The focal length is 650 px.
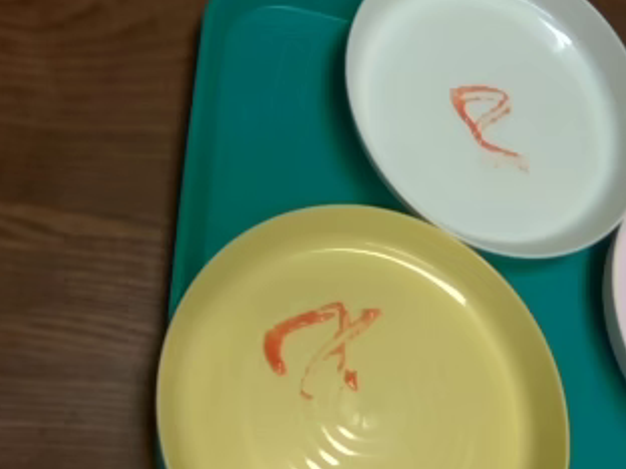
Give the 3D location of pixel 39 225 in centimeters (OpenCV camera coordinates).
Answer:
(-12.4, -0.4, 29.7)

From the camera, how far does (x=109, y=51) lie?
1.120ft

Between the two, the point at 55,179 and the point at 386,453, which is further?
the point at 55,179

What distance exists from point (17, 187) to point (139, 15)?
118 mm

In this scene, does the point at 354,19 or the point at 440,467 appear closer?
the point at 440,467

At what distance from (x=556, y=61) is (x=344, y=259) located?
0.19m

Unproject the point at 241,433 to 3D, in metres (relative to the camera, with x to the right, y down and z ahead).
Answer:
(-0.030, 0.084, 0.270)

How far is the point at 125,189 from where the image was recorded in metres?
0.31

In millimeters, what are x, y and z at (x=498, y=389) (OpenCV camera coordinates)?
(89, 75, 307)

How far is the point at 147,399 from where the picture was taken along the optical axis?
279mm

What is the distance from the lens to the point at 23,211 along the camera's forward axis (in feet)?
0.98

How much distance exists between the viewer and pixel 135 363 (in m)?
0.28

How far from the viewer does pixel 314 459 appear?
10.78 inches

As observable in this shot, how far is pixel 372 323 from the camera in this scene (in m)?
0.31

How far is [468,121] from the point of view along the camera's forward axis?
36.8cm

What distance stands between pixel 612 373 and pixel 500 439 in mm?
89

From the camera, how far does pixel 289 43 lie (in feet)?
1.21

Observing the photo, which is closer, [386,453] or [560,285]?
[386,453]

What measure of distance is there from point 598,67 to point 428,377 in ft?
0.73

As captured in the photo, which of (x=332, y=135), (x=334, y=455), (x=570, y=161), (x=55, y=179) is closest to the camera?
(x=334, y=455)

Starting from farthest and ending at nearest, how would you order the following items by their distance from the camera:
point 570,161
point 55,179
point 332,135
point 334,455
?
point 570,161
point 332,135
point 55,179
point 334,455

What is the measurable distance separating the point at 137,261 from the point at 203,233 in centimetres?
3.3

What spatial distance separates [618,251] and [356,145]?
0.504 ft
